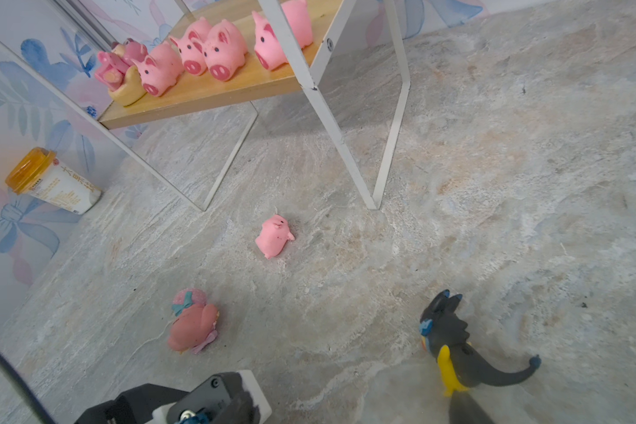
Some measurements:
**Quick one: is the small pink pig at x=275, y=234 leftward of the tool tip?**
Yes.

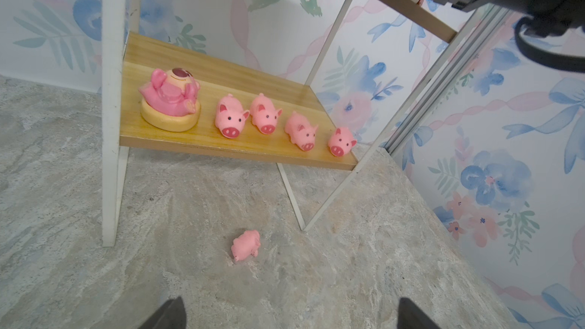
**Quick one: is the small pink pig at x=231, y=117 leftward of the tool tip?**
Yes.

